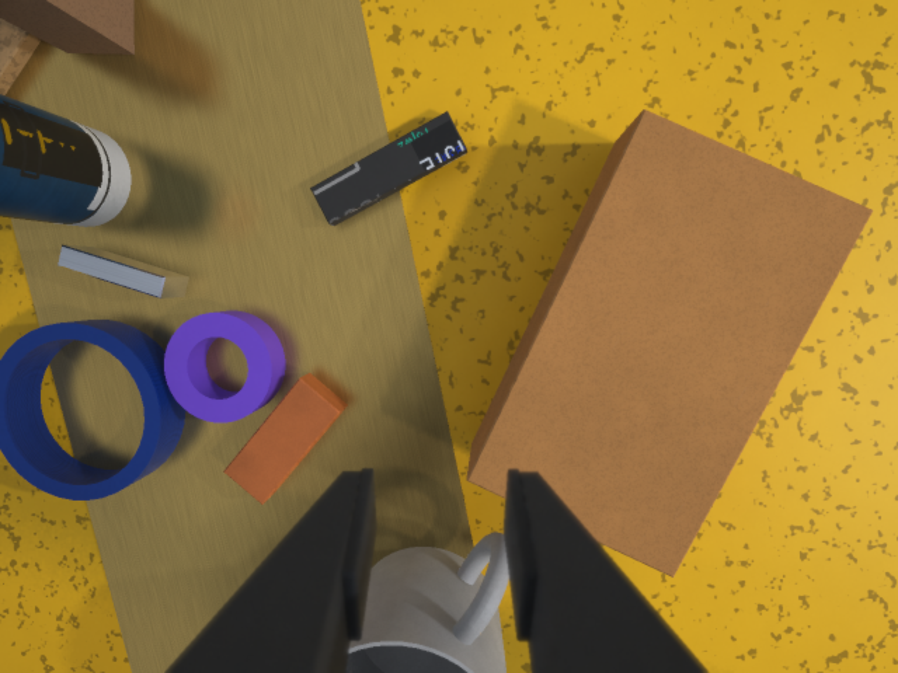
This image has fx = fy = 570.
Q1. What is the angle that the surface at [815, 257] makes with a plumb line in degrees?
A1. ~90 degrees

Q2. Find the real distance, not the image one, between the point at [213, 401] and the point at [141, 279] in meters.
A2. ~0.07m

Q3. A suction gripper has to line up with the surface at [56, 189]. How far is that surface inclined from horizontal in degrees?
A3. ~90 degrees

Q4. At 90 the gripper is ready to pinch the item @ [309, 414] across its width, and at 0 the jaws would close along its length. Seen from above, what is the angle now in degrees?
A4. ~50 degrees

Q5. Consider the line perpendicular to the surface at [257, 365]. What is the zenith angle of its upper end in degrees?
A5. ~0 degrees

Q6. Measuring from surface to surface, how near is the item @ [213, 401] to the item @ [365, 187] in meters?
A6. ~0.06m

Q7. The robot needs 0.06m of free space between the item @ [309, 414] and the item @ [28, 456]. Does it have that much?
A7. No

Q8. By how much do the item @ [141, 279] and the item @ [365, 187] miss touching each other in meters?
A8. ~0.08m

